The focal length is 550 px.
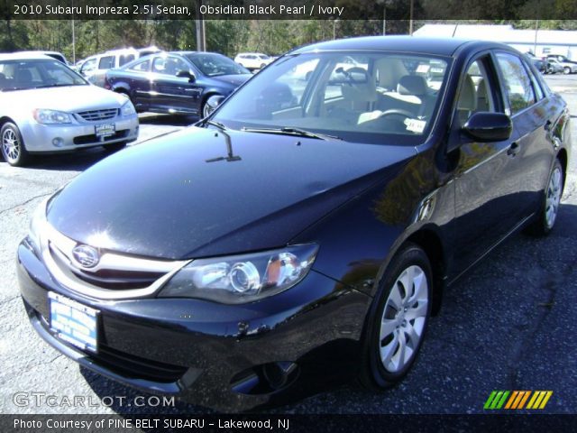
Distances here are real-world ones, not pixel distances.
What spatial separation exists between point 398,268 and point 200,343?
95 cm

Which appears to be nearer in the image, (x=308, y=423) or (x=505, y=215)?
(x=308, y=423)

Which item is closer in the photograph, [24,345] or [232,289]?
[232,289]

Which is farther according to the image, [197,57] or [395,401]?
[197,57]

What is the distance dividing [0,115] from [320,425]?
7.00 m

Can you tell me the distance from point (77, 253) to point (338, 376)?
1.17 metres

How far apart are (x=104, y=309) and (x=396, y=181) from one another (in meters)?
1.37

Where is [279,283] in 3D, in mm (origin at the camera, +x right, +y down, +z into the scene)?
(-32, 248, 2027)

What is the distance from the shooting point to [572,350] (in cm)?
299

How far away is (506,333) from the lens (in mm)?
3168

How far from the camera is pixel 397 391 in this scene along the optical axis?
2.61m

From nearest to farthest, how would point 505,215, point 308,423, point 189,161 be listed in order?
point 308,423 < point 189,161 < point 505,215

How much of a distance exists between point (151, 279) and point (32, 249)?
84cm

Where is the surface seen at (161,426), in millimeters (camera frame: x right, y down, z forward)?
(-550, 911, 2389)

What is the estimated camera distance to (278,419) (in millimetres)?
2424

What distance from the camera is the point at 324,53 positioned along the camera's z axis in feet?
12.4

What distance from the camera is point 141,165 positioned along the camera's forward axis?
2879mm

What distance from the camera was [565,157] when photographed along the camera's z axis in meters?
4.95

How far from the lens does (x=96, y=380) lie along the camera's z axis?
8.82ft

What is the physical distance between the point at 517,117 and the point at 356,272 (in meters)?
2.25

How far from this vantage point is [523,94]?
4078 millimetres

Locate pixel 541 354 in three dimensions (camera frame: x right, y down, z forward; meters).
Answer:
(1.36, 0.74, 2.95)

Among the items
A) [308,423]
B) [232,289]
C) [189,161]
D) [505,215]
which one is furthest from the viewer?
[505,215]
